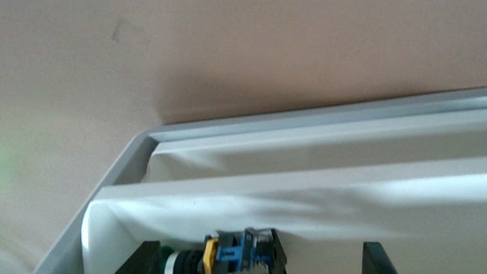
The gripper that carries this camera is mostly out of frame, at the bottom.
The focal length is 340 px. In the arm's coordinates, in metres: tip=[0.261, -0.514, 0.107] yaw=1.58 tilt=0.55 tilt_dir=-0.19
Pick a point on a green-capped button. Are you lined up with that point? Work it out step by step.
Green-capped button: pixel (232, 269)
Going straight down, the gripper lands at: (270, 216)
Gap right in the picture ≈ -0.019 m
Gap up in the picture ≈ -0.022 m
Picture right, in the arm's axes = (cos(yaw), sin(yaw)) = (cos(1.58), sin(1.58)) = (-0.009, 1.000)
Picture up, in the arm's axes = (-sin(yaw), cos(yaw)) = (-1.000, -0.009)
Move = gap right * picture right + gap up * picture up = -0.019 * (-0.009, 1.000) + (-0.022) * (-1.000, -0.009) = (0.022, -0.019) m
Goal = tip + move = (0.261, -0.514) + (0.022, -0.019) = (0.283, -0.533) m
Length of the move = sqrt(0.022^2 + (-0.019)^2) = 0.029 m
Lined up (within 0.02 m)? 0.029 >= 0.02, so no
